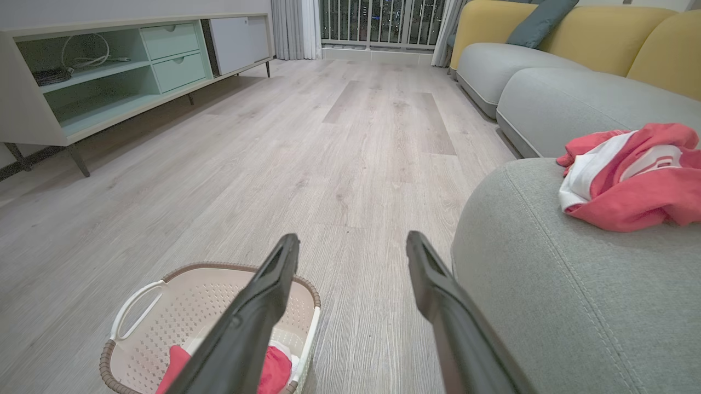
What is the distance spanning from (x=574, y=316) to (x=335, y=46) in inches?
167.62

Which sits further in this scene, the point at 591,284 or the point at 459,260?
the point at 459,260

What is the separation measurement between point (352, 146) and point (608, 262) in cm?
117.8

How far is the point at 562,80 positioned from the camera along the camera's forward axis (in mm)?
1096

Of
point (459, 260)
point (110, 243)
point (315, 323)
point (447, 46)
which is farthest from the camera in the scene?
point (447, 46)

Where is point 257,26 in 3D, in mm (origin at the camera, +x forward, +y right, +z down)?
(2211, -750, -1404)

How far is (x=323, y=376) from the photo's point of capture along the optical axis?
1.678 feet

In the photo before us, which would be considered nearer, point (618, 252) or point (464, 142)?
point (618, 252)

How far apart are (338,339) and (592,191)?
0.50 meters

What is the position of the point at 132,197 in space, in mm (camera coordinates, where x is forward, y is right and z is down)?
(977, -784, -2)

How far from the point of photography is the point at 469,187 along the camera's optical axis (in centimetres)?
107.4

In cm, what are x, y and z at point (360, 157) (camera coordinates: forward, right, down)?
(128.0, 5.3, -18.5)

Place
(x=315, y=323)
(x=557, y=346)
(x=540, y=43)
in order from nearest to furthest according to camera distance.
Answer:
(x=557, y=346), (x=315, y=323), (x=540, y=43)

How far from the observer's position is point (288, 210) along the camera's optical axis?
0.93 metres

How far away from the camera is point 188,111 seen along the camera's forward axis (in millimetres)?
1773

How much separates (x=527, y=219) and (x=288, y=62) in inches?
144.19

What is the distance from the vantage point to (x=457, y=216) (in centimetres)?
91.8

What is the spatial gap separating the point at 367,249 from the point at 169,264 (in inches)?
21.14

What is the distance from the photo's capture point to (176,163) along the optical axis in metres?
1.19

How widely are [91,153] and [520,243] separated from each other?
1.75 m

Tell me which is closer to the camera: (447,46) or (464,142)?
(464,142)

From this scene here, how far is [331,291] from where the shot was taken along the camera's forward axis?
667 millimetres

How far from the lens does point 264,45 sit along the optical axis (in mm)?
2377
